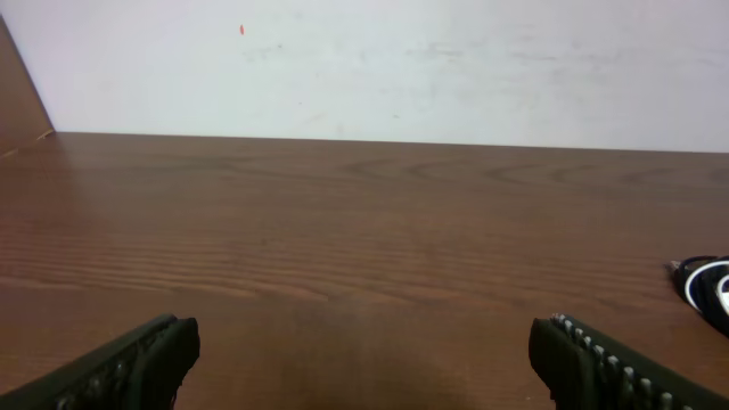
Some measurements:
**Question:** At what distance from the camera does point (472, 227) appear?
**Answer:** Approximately 0.418 m.

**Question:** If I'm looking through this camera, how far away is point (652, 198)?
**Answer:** Approximately 0.480 m.

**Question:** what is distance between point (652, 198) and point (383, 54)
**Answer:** Approximately 0.414 m.

